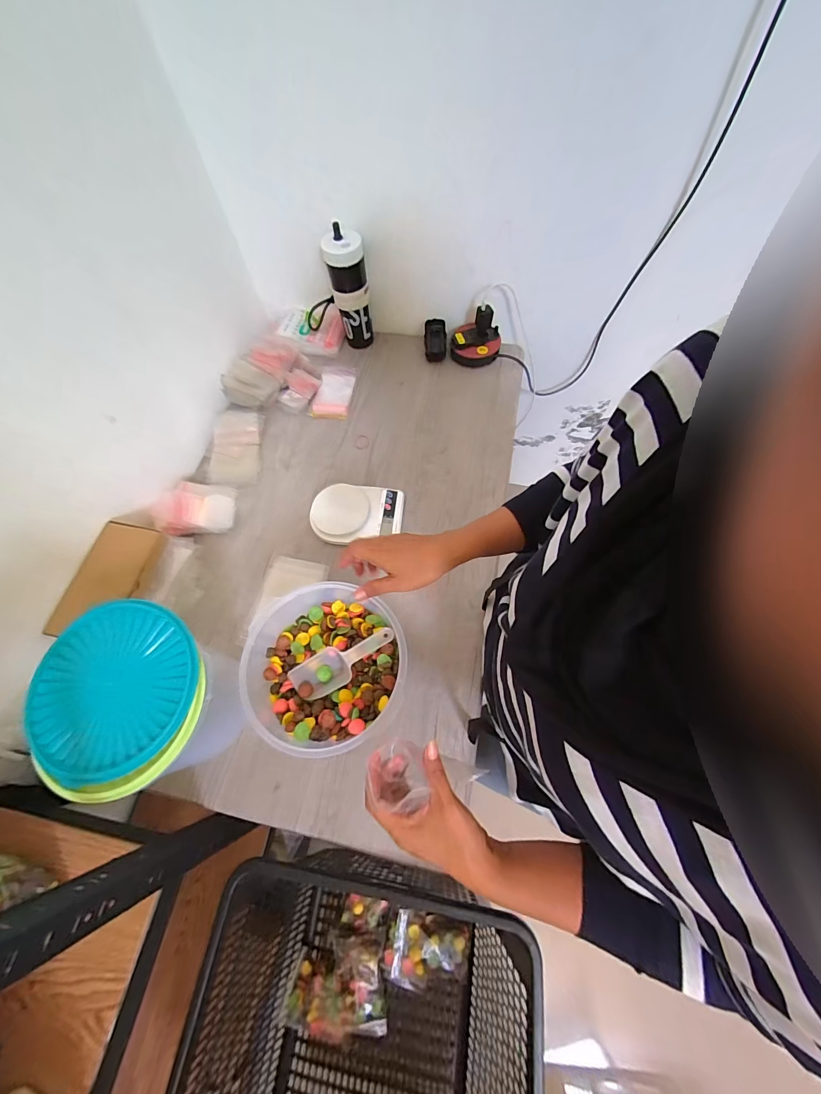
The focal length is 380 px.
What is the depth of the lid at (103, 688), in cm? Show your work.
Edges: (113, 601), (113, 801)
Physical size ≈ 25.0 cm
Size in pixels = 801 − 601 = 200 px
Depth = focal length × physical size / size in pixels = 380 × 25.0 / 200 = 47.5 cm
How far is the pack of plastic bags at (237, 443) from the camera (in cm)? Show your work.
Edges: (233, 409), (234, 487)
Physical size ≈ 17.6 cm
Size in pixels = √((234 − 233)² + (487 − 409)²) = 78 px
Depth = focal length × physical size / size in pixels = 380 × 17.6 / 78 = 85.7 cm
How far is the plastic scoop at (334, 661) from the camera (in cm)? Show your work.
Edges: (295, 690), (392, 629)
Physical size ≈ 15.8 cm
Size in pixels = √((392 − 295)² + (690 − 629)²) = 115 px
Depth = focal length × physical size / size in pixels = 380 × 15.8 / 115 = 52.2 cm
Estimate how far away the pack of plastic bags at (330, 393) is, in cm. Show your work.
Edges: (340, 368), (327, 418)
Physical size ≈ 12.3 cm
Size in pixels = √((340 − 327)² + (418 − 368)²) = 52 px
Depth = focal length × physical size / size in pixels = 380 × 12.3 / 52 = 89.9 cm
